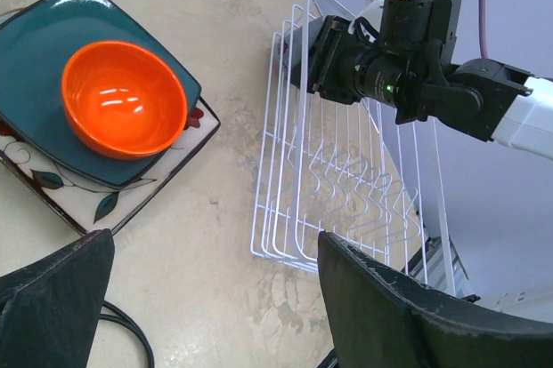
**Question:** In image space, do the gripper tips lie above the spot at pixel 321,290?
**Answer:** Yes.

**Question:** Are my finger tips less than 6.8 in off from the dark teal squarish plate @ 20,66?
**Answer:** No.

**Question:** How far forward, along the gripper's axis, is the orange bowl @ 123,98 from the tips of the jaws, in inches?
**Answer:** 8.5 in more.

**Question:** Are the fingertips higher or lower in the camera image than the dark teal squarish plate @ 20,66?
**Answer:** The fingertips are lower in the camera image.

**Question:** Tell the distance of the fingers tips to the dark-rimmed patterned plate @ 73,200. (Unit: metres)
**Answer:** I'd put it at 0.237 m.

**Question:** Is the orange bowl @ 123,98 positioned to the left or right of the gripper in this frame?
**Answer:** For the orange bowl @ 123,98, it's left.

